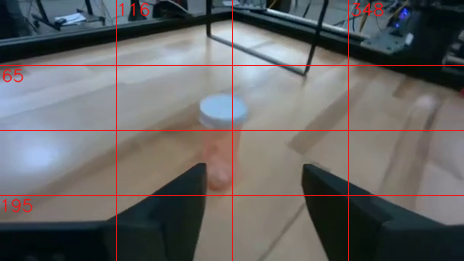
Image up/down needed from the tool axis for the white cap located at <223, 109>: Up.
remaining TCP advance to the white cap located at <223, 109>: 2.5 cm.
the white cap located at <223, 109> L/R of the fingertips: Left.
